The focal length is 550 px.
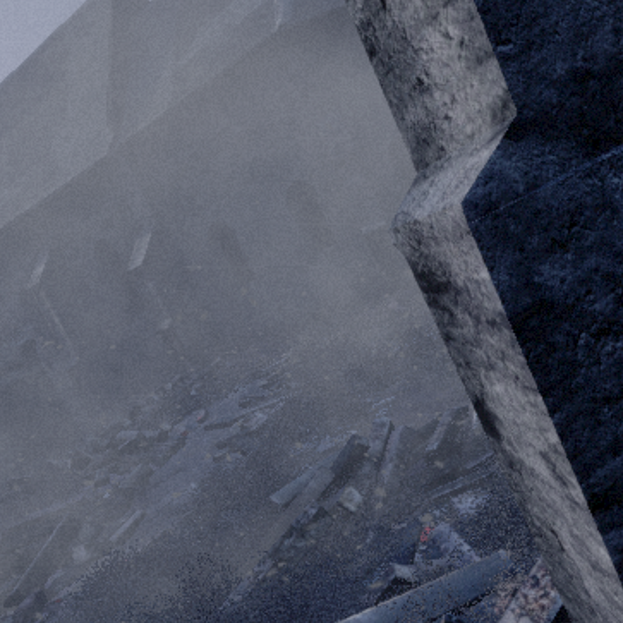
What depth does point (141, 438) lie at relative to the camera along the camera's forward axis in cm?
1033

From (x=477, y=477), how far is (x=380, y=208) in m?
9.98

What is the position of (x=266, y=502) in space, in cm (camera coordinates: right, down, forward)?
(-42, 188, 531)

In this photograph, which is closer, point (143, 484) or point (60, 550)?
point (60, 550)

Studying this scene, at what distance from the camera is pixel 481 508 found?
3.51 meters

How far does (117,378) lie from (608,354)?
19.3 metres

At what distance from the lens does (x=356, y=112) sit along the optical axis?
563 inches

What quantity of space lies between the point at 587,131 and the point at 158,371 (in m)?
18.3

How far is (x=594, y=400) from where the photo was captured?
1.28 meters

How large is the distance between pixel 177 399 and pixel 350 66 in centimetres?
941

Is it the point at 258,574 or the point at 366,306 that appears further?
the point at 366,306

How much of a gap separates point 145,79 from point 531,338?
18282 mm

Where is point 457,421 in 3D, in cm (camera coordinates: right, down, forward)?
(140, 106, 509)

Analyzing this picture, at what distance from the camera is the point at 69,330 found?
718 inches

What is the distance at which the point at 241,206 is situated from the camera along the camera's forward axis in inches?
623

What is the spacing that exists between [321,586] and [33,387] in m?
12.6

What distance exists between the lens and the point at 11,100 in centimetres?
2218

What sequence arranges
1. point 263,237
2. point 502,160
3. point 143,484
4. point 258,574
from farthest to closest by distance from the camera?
point 263,237 > point 143,484 > point 258,574 > point 502,160

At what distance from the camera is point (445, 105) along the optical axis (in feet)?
4.88

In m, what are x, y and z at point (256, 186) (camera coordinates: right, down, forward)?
(-1.44, -3.38, 15.44)

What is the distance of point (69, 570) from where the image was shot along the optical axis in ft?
21.1

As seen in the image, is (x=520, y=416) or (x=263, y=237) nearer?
(x=520, y=416)

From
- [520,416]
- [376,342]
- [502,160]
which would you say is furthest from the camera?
[376,342]
